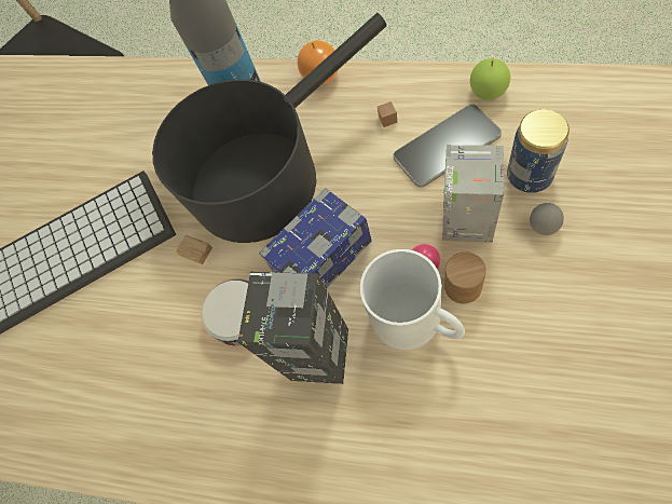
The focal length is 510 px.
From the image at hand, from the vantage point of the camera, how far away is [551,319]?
2.027 feet

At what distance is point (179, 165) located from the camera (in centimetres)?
75.8

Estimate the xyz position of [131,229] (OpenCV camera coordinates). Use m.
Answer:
(-0.299, -0.033, 0.769)

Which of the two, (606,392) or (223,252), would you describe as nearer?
(606,392)

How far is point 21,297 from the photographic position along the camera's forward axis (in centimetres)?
75.5

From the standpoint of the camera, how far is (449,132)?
753mm

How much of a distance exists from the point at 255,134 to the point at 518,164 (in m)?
0.409

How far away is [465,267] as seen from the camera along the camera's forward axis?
60.9 centimetres

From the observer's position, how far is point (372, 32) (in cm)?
69.0

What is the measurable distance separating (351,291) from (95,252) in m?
0.382

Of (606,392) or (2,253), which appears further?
(2,253)

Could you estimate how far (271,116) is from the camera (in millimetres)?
773

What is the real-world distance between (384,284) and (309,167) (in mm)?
201

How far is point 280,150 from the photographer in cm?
79.9

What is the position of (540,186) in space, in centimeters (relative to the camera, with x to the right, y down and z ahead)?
(28.0, -9.0, 67.6)

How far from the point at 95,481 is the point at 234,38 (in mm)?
602

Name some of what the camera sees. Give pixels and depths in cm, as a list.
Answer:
- phone [432,144]: 75.0 cm
- block [387,113]: 76.9 cm
- box [472,192]: 57.3 cm
- mug [406,299]: 66.0 cm
